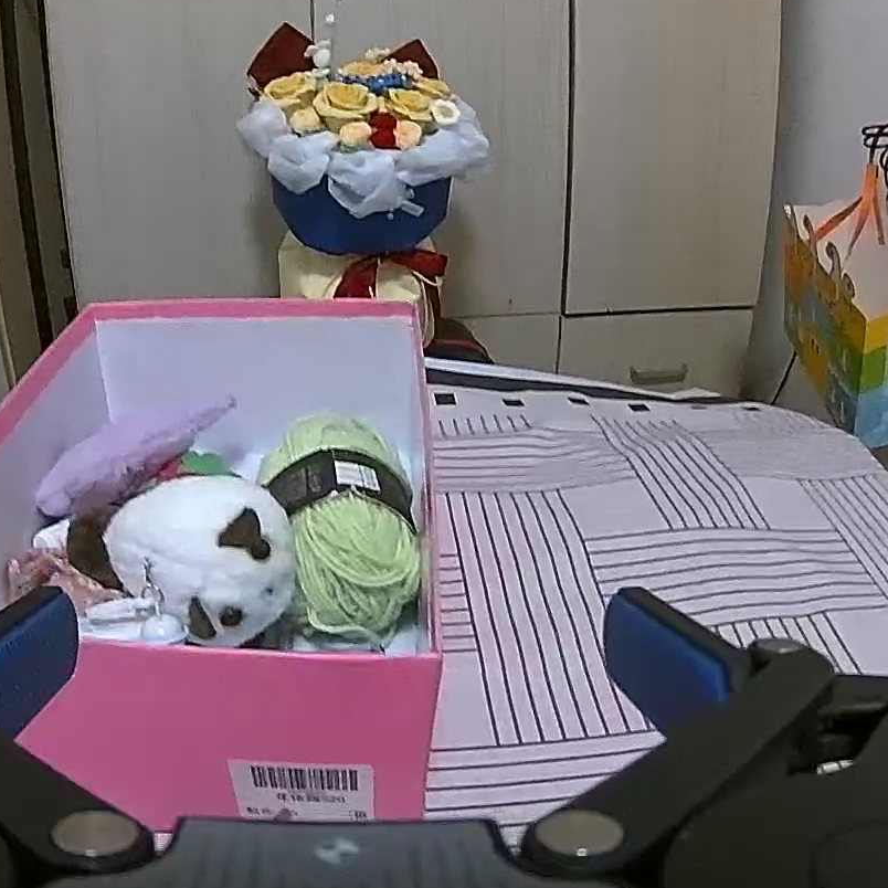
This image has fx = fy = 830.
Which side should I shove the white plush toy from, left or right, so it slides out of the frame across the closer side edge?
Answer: right
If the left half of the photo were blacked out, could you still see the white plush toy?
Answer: no
